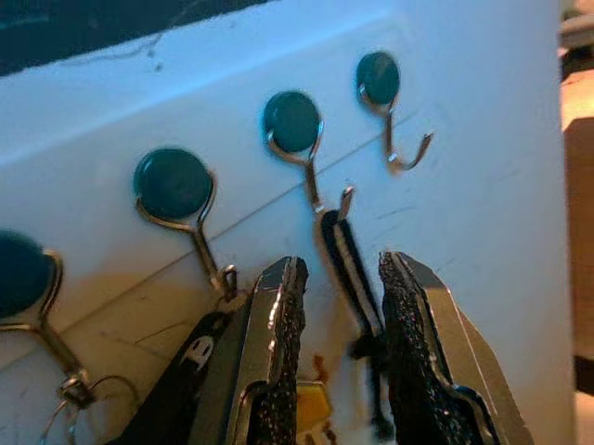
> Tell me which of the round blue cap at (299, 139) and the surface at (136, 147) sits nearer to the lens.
surface at (136, 147)
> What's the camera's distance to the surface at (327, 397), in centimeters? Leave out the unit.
12.8
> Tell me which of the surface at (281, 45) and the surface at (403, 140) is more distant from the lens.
surface at (403, 140)
